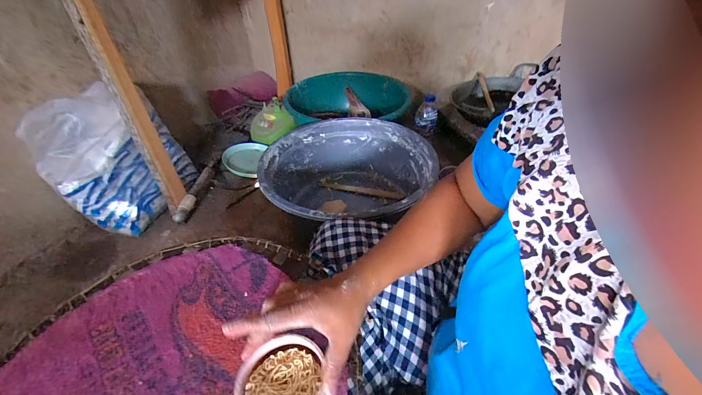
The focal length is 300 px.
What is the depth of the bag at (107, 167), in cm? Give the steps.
Edge pixels: (47, 101), (142, 232)
Actual size ~ 39.6 cm
Size in the image = sqrt((142 - 47)**2 + (232 - 101)**2) = 162 px
Depth = focal length * actual size / size in the image = 300 * 39.6 / 162 = 73.3 cm
